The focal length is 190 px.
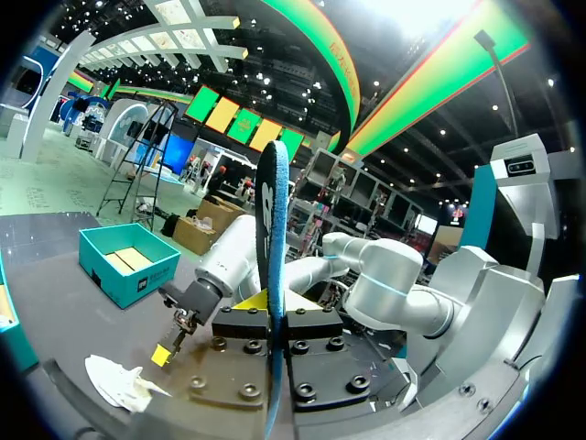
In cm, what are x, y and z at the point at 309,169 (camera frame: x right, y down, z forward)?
(29.9, -61.5, 232.5)

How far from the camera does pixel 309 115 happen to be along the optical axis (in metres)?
6.340

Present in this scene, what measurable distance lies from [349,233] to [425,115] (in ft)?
12.434

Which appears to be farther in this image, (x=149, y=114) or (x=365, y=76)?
(x=149, y=114)

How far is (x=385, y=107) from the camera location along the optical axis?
3.762 metres

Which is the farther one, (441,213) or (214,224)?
(441,213)

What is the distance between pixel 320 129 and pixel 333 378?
7.723 metres

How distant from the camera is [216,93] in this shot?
5.908m

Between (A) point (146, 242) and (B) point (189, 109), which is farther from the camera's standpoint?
(B) point (189, 109)

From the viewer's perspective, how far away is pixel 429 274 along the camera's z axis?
4060mm

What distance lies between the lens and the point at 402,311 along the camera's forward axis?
1.015 ft

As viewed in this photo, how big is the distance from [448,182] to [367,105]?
3.822m

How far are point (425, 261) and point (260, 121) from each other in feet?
23.394

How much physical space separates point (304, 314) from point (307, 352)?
0.020 meters

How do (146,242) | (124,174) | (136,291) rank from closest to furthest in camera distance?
(136,291)
(146,242)
(124,174)

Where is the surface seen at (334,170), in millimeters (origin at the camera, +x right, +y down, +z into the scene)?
(605, -594, 2296)

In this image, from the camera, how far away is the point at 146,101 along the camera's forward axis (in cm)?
460.1

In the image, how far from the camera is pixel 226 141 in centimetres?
666.5

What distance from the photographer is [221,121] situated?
6175mm

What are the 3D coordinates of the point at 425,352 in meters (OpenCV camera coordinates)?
(0.369, 0.352, 0.317)

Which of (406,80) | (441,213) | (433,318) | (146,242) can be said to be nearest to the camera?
(433,318)

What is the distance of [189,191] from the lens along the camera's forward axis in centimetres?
610.2

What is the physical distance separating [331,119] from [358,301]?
6.860 meters
